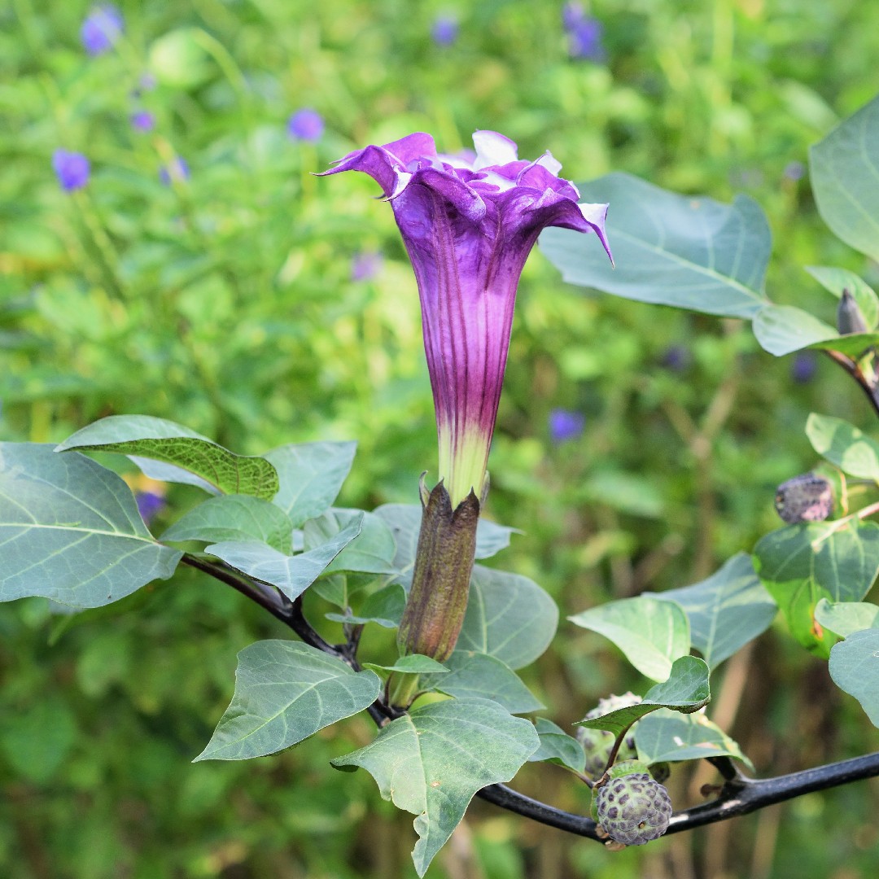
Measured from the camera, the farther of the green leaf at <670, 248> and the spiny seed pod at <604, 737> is the green leaf.
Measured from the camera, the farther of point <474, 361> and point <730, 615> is point <730, 615>.
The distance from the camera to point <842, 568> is 21.1 inches.
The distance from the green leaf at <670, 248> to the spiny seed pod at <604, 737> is 7.6 inches.
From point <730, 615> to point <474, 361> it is 5.9 inches.
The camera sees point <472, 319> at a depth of 19.1 inches.
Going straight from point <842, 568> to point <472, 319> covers 6.1 inches.
